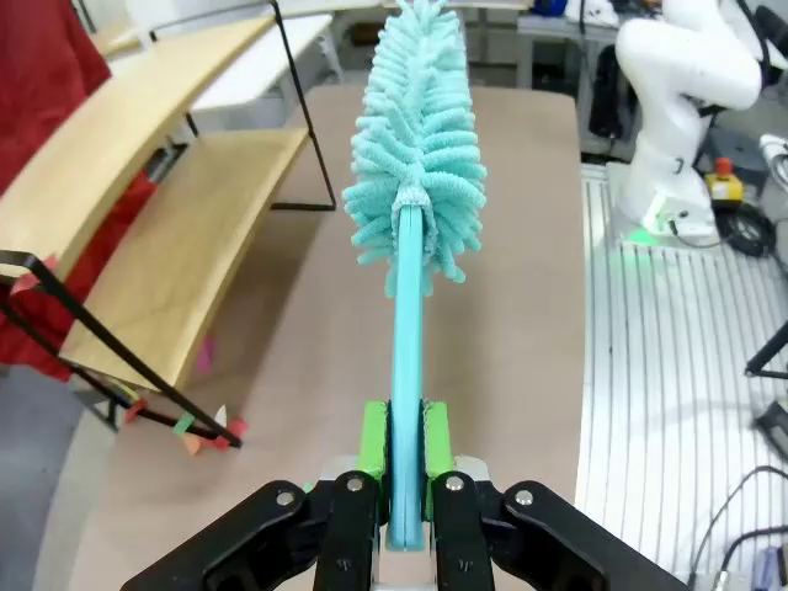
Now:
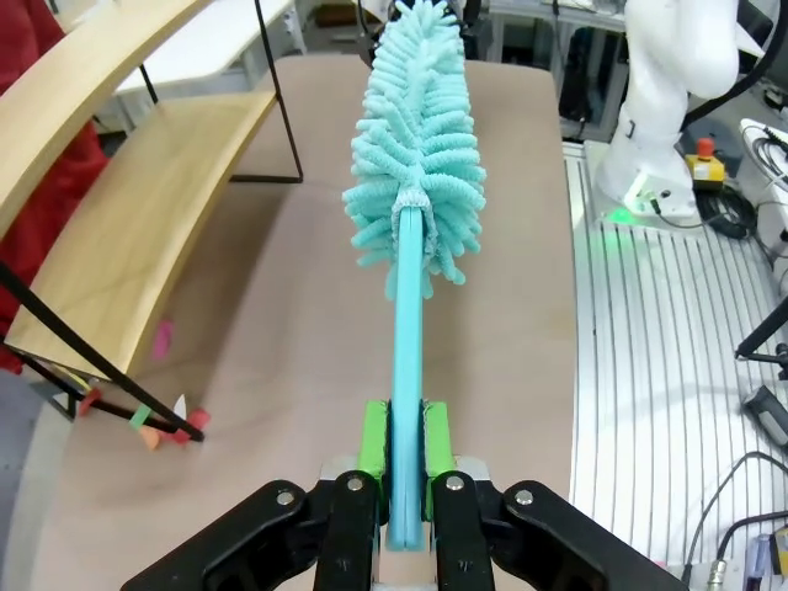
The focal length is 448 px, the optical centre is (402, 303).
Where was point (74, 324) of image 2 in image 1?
[127, 340]
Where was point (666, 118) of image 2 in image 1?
[682, 139]
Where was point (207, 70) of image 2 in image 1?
[244, 98]
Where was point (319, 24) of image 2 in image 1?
[355, 42]
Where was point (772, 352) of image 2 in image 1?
[782, 369]
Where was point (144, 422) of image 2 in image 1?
[187, 430]
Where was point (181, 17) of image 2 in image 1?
[218, 69]
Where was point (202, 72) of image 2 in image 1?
[239, 98]
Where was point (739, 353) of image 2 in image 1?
[748, 370]
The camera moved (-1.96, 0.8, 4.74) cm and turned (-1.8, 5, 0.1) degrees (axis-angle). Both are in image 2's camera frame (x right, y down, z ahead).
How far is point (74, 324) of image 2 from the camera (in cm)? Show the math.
Same point in image 1: (127, 340)
Lens distortion: too large to triangulate
Depth ≈ 34.0 cm
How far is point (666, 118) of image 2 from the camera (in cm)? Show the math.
Same point in image 1: (682, 139)
Lens distortion: too large to triangulate
Depth ≈ 61.2 cm
